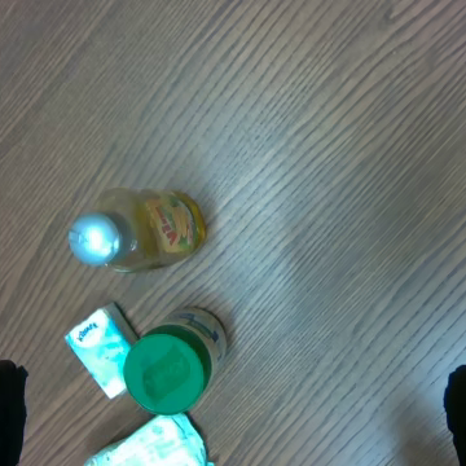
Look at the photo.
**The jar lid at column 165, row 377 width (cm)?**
Probably around 6.4 cm.

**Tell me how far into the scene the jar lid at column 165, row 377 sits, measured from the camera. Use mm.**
Its depth is about 325 mm.

